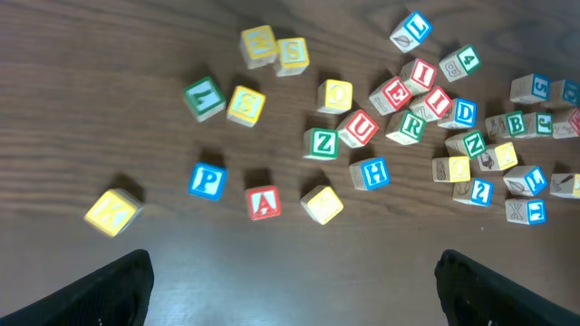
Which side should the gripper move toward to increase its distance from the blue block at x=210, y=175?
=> Right.
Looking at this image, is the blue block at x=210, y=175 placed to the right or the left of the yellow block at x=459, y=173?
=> Left.
